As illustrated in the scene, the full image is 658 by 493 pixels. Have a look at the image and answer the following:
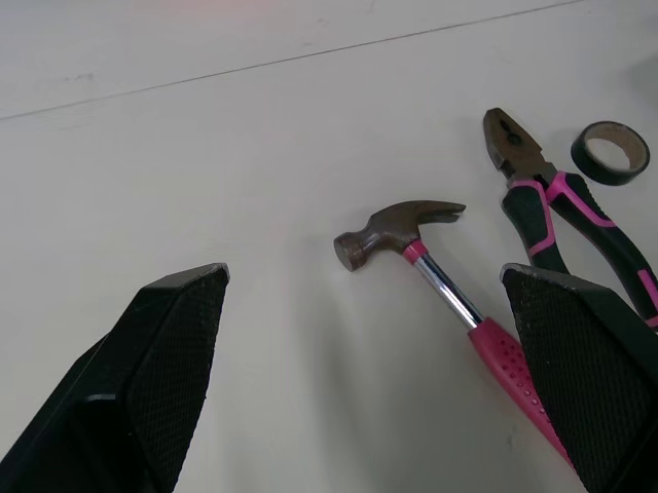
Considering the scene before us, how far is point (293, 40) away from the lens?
29.9 centimetres

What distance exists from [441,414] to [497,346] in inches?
1.56

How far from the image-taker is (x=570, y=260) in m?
0.217

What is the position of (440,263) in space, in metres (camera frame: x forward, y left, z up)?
(0.213, -0.058, -0.009)

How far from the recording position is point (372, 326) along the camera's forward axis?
197mm

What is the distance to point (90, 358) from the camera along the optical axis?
0.061 meters

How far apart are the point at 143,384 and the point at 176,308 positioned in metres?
0.014

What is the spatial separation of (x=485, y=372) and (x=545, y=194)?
0.356ft

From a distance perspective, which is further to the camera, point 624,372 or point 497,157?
point 497,157

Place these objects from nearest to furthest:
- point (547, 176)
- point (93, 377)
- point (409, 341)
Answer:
point (93, 377) → point (409, 341) → point (547, 176)

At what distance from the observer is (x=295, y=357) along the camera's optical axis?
18.9cm

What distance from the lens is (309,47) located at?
0.295m

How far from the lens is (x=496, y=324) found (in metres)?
0.189

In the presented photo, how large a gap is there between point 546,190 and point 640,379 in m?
0.192

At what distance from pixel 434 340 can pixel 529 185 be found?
0.344 feet

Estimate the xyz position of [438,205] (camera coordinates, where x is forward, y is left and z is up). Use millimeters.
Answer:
(218, -58, 22)

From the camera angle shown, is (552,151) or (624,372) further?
(552,151)

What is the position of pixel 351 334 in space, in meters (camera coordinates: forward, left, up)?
(0.195, -0.010, -0.042)

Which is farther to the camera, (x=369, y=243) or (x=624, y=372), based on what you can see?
(x=369, y=243)

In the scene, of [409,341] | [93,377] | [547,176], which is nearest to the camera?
[93,377]

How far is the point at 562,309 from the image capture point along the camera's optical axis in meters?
0.076

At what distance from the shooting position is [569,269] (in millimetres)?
215

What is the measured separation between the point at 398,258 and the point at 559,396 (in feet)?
0.456
